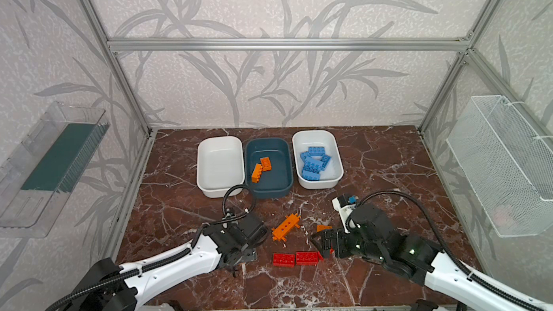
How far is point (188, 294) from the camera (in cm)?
82.7
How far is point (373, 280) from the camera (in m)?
0.85
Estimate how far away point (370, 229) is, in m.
0.59
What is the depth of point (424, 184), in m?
1.06
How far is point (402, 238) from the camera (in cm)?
60.3
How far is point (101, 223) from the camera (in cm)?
96.2
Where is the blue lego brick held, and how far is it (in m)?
(317, 151), 1.131 m
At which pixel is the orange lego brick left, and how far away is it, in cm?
(256, 172), 105.1 cm
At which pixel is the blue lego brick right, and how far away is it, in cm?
(306, 157), 108.1 cm
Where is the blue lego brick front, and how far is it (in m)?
(324, 158), 1.104 m
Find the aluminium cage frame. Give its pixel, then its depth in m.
(110, 46), 0.947 m
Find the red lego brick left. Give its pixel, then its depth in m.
(280, 260), 0.868 m
